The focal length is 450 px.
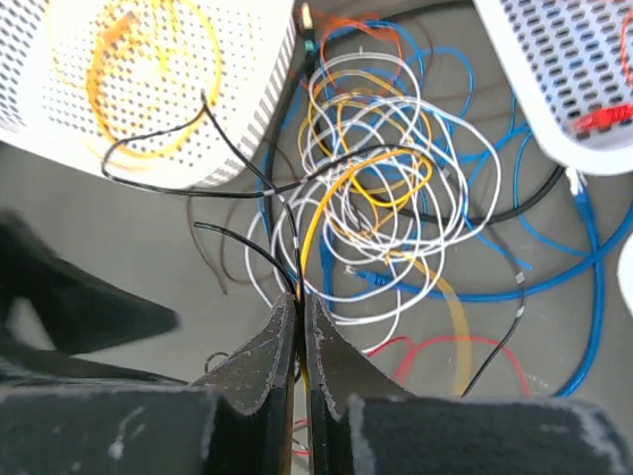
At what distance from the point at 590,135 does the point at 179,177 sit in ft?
1.043

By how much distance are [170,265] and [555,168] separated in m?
0.351

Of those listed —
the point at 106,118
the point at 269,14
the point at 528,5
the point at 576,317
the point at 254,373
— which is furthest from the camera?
the point at 106,118

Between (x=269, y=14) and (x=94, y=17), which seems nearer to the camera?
(x=269, y=14)

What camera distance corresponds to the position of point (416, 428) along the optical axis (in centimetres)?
3.2

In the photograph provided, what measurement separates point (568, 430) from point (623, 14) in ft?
1.431

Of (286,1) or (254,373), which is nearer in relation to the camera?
(254,373)

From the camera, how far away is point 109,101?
0.468 meters

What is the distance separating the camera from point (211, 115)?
43.2cm

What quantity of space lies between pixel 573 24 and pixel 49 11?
0.542 metres

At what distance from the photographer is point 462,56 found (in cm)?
38.5

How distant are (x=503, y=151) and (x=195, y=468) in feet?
1.261

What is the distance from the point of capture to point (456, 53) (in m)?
0.387

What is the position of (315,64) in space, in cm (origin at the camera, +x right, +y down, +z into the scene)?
(-0.1, -16.1, 41.4)

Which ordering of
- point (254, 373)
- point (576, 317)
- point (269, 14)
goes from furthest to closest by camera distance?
point (269, 14), point (576, 317), point (254, 373)

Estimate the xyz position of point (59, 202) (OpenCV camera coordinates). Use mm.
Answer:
(-278, -37, 476)

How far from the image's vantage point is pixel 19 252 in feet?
0.775

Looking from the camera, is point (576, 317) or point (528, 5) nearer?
point (576, 317)

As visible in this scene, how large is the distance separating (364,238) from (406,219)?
0.126ft

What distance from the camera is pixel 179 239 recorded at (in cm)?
43.3

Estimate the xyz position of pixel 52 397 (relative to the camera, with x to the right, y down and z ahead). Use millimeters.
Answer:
(-20, 12, 33)

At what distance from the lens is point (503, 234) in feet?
1.176

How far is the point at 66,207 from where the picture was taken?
18.60 inches
